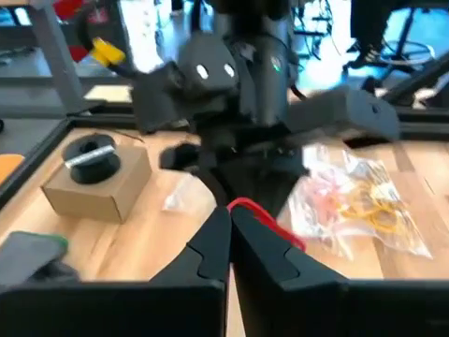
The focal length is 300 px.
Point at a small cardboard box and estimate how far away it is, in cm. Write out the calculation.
Pixel: (100, 201)
Edge pixels: (52, 207), (150, 174)
Apparent size = √((150 − 52)² + (207 − 174)²) = 103 px
True size ≈ 14.0 cm
Depth = focal length × true size ÷ apparent size = 300 × 14.0 ÷ 103 = 40.8 cm
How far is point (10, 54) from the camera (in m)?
3.516
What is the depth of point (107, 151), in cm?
38.0
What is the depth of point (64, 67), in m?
1.122
